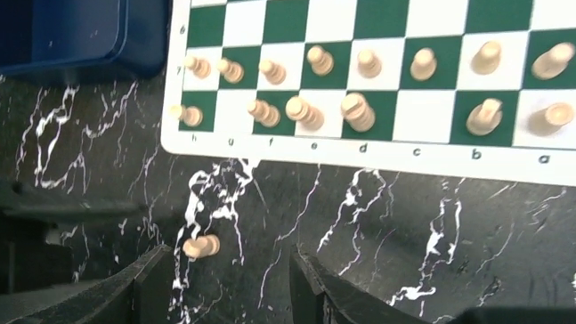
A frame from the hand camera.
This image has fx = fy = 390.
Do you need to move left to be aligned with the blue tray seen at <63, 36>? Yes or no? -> Yes
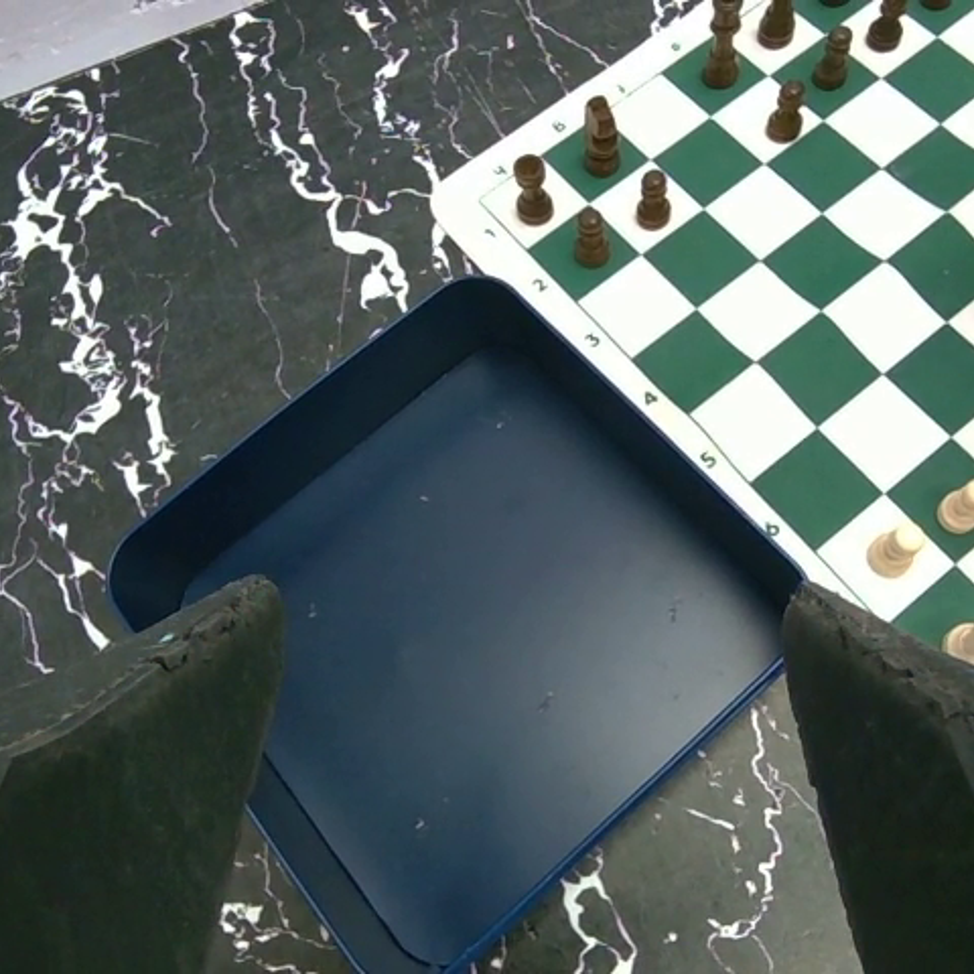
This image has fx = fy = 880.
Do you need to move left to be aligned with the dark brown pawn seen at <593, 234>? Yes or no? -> No
